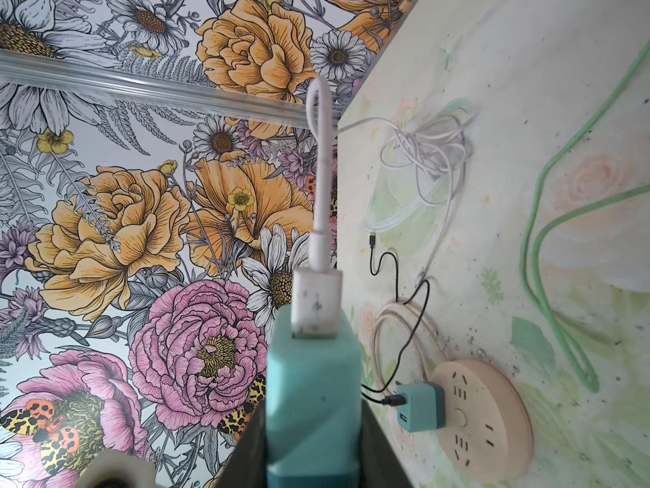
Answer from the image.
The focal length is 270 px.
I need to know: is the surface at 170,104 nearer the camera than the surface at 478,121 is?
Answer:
No
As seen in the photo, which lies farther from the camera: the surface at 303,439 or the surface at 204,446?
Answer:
The surface at 204,446
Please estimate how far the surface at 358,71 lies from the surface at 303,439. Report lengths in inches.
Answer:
Around 28.0 inches
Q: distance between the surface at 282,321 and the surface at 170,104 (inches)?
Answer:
Around 30.9 inches
